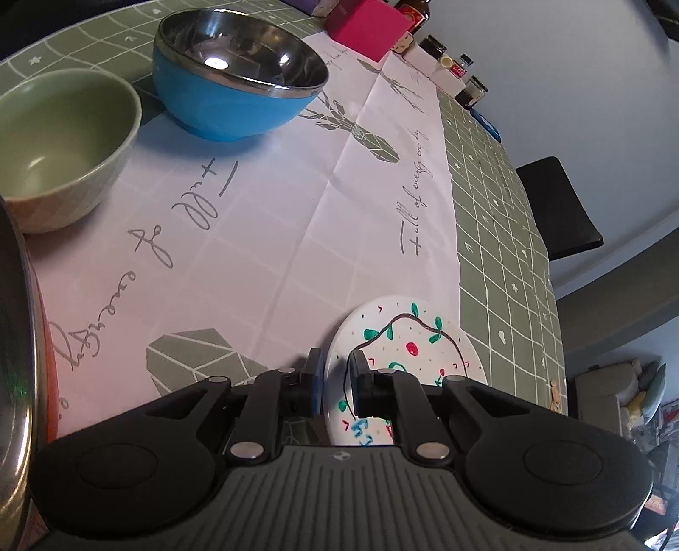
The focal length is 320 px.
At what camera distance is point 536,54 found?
61.2 cm

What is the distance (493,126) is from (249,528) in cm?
107.3

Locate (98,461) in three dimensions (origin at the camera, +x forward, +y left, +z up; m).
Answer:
(0.043, 0.050, -0.037)

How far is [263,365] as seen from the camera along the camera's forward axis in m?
0.149

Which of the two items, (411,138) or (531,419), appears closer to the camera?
(531,419)

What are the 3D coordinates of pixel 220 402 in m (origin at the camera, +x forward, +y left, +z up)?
(0.082, 0.034, -0.034)

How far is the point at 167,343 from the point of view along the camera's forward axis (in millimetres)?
127

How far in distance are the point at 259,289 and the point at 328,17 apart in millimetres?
634

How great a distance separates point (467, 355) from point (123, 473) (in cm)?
22.3

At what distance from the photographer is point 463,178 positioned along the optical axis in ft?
1.424

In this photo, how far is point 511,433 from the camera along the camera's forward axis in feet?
0.188

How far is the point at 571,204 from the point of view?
57.2 centimetres

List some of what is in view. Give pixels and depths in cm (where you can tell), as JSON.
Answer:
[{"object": "green bowl", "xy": [60, 144]}, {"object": "painted plate", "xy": [408, 352], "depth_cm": 19.6}, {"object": "blue steel-lined bowl", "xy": [238, 81], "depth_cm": 13.4}, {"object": "pale table runner", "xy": [263, 221], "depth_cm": 19.0}]

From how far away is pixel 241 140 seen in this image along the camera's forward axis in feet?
0.687

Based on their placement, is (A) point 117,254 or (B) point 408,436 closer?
(B) point 408,436

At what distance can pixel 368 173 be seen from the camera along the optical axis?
0.281 meters

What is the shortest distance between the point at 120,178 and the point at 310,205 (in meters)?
0.130

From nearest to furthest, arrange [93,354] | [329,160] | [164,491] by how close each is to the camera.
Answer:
[164,491] → [93,354] → [329,160]
